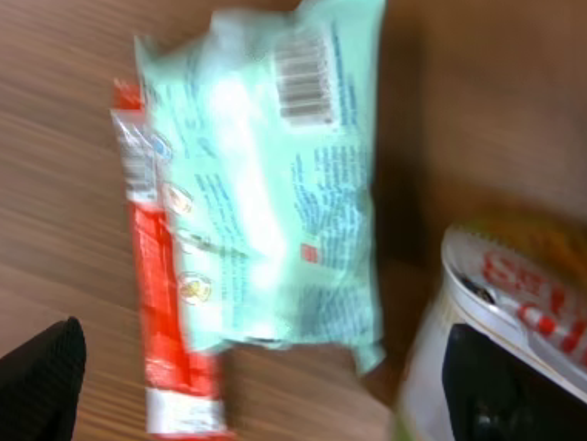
### Are you pointing at the green snack bag near (259, 94) closely enough that the miss is under 0.01 meters?
No

### Which direction and how far sideways to align the fingertips with the barcode near (301, 51) in metres?
0.010 meters right

### Should the TCP slide left or right to align with the packet near (181, 370)?
Left

### Tool frame: the barcode near (301, 51)'s up/down offset from the tool axis in metres?
0.043 meters up

### gripper pushed 0.02 meters where it points... still short of the green snack bag near (259, 94)?
Yes

### how much further forward from the gripper tips to the barcode near (301, 51)
I need it in metres.
0.061 meters

